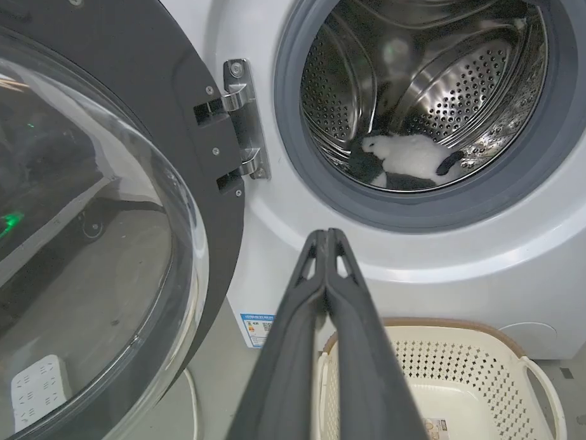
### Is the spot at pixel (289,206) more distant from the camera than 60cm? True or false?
False.

